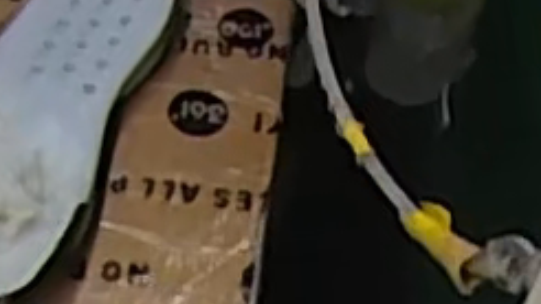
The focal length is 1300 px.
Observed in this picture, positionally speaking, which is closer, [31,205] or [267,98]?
[31,205]

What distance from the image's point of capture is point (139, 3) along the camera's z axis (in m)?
0.739

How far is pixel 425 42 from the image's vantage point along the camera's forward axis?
87.4cm

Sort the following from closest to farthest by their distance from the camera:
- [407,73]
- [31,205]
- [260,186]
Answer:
[31,205], [260,186], [407,73]

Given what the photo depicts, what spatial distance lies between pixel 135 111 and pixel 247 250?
0.341ft

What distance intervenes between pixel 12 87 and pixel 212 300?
6.29 inches

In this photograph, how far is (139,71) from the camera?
28.89 inches

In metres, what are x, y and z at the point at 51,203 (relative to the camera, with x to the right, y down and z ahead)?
(-0.110, 0.026, 0.652)

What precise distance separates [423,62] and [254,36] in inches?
6.79

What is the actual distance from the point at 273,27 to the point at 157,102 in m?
0.091

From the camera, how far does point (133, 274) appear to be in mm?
670

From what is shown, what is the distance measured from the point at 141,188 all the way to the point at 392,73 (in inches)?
10.76

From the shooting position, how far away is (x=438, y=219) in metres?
0.532

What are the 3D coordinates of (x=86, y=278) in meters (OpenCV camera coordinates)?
(-0.094, 0.064, 0.663)

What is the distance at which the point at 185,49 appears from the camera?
0.754 meters

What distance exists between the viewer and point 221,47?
2.513ft

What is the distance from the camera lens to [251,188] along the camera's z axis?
712mm

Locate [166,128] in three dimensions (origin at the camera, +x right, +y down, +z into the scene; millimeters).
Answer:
(-58, -13, 725)

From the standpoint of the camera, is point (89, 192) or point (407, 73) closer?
point (89, 192)

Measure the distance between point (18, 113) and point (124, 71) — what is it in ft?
0.220

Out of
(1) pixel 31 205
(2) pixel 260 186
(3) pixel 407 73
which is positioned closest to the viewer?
(1) pixel 31 205

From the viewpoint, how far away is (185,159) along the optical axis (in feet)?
2.340

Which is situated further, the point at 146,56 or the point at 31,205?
the point at 146,56
